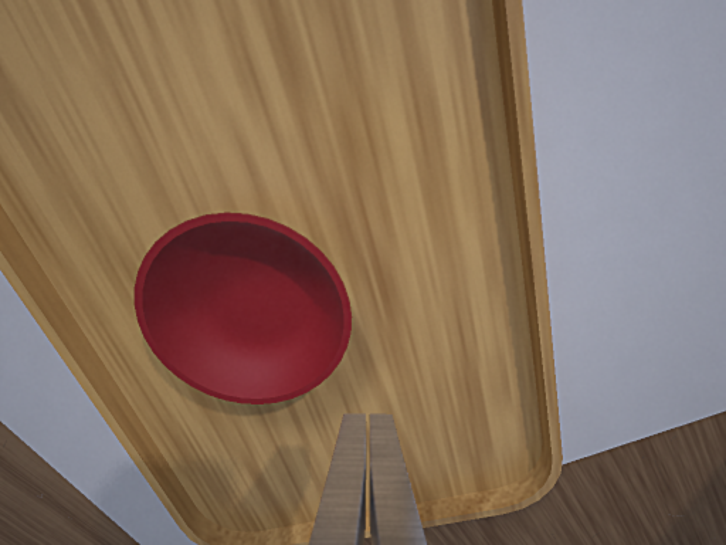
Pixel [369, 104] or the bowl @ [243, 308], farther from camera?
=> The bowl @ [243, 308]
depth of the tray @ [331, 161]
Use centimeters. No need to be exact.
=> 13 cm
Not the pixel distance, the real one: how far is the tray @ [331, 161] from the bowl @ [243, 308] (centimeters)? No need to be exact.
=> 7 cm
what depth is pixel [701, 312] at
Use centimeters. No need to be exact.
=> 16 cm
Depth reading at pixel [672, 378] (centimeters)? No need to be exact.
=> 17 cm
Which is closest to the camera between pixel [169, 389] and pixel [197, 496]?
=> Pixel [169, 389]
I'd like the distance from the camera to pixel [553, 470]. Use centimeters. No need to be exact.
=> 18 cm
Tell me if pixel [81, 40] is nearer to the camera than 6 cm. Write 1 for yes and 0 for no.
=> 0
